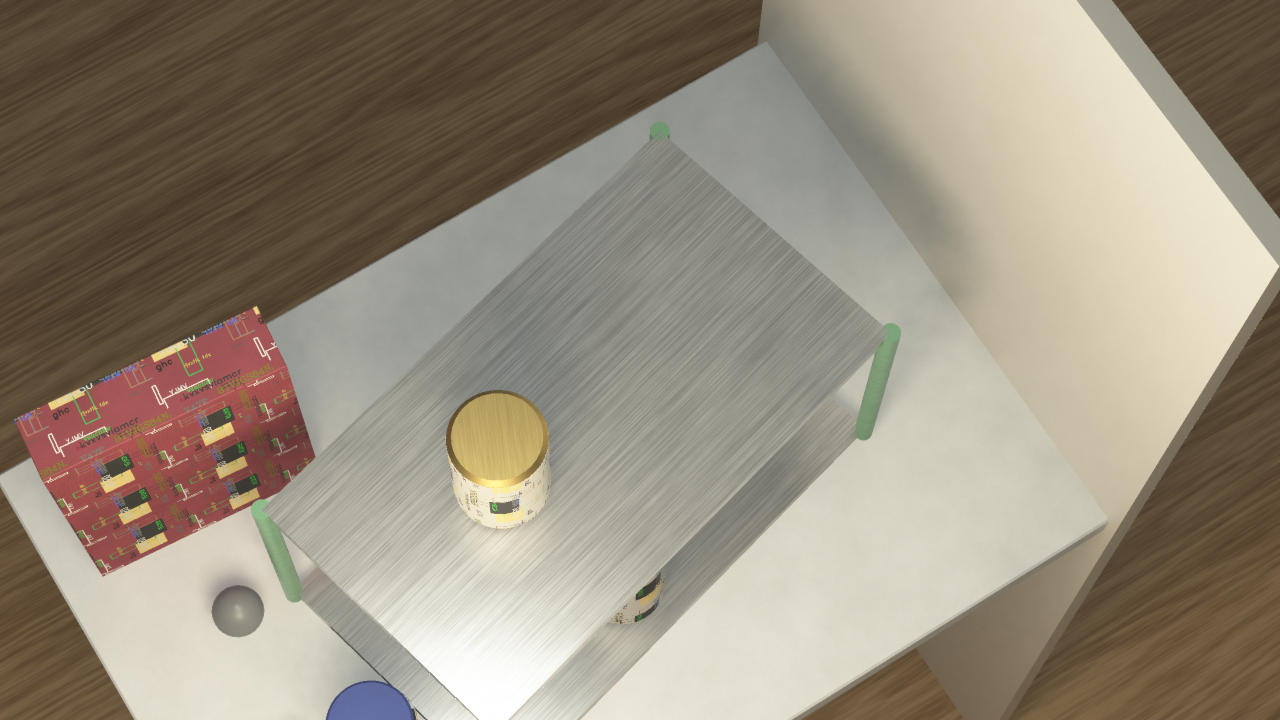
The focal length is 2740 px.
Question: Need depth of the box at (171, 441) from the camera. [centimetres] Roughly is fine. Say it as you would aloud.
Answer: Two hundred nine centimetres

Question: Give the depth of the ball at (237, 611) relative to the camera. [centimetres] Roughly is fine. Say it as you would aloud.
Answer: Two hundred twenty-three centimetres

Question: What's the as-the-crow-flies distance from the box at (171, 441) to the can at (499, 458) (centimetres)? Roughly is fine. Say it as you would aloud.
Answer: Twenty-nine centimetres

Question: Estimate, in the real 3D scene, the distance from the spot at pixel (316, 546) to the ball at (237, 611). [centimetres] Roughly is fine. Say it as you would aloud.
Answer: Twenty-one centimetres

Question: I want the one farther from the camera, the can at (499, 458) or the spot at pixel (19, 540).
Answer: The spot at pixel (19, 540)

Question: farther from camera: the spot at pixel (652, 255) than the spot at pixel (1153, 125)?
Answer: Yep

